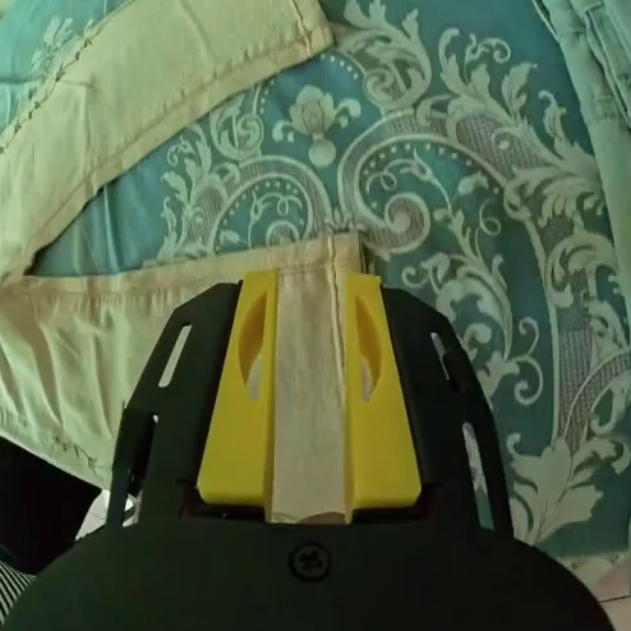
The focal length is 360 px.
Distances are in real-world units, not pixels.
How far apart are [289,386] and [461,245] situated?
0.136 meters

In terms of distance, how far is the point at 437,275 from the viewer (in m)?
0.190

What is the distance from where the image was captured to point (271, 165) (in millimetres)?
222

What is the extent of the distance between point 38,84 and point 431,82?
0.540 meters

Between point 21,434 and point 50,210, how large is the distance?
0.367 m

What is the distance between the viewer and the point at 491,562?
0.047m

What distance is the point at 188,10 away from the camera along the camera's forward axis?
0.235 metres

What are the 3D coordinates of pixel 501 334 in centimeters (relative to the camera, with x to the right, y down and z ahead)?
(10.0, 1.1, 17.9)

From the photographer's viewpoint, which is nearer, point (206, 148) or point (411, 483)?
point (411, 483)

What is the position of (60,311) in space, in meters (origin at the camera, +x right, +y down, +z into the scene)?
(-0.282, -0.001, 0.339)

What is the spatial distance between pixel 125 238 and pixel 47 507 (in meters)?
0.540

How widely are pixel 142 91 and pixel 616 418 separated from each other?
431 millimetres

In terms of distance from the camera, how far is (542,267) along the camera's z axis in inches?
6.57

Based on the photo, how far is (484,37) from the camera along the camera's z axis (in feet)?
0.515

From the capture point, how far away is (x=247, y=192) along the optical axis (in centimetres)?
23.3

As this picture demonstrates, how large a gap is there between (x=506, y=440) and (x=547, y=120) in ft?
0.581

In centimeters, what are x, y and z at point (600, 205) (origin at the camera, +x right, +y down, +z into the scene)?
(15.1, -5.5, 14.8)

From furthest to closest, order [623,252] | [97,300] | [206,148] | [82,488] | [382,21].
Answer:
1. [82,488]
2. [97,300]
3. [206,148]
4. [382,21]
5. [623,252]

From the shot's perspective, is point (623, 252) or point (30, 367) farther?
point (30, 367)

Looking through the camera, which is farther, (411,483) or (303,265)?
(303,265)

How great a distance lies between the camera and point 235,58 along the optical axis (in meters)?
0.221

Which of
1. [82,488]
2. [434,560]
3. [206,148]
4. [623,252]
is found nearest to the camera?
[434,560]

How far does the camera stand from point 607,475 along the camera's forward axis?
157 mm
